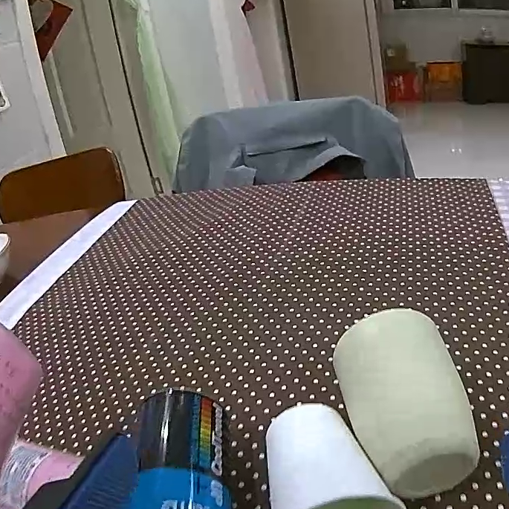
What's the z-distance of the dark blue printed cup seen at <180, 490> from the camera? Answer: 22.5 centimetres from the camera.
How far apart are the dark blue printed cup seen at <180, 490> and the pale green cup seen at <406, 401> in real space, point to point? Answer: About 13.5 centimetres, straight-line.
Tell me the width of the pale green cup seen at <406, 401> in the real world. Answer: roughly 7.1 centimetres
For this image, determine the depth of the white paper cup seen at <328, 490>. Answer: Roughly 20.8 centimetres from the viewpoint.
Depth reading at the pale green cup seen at <406, 401>? Answer: 25.2 centimetres, roughly.
